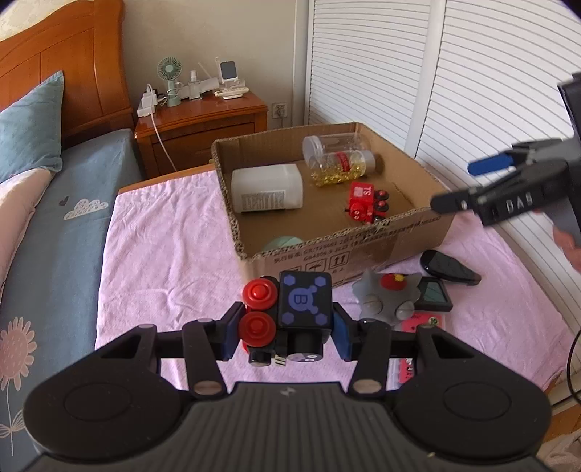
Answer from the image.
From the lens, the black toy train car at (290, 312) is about 13 cm away.
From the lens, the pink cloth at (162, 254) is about 31 cm away.
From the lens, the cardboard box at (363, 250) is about 25 cm away.
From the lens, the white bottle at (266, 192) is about 31 cm away.
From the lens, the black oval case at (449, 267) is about 28 cm away.
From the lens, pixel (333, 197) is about 35 cm away.
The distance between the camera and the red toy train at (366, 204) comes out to 31 cm.
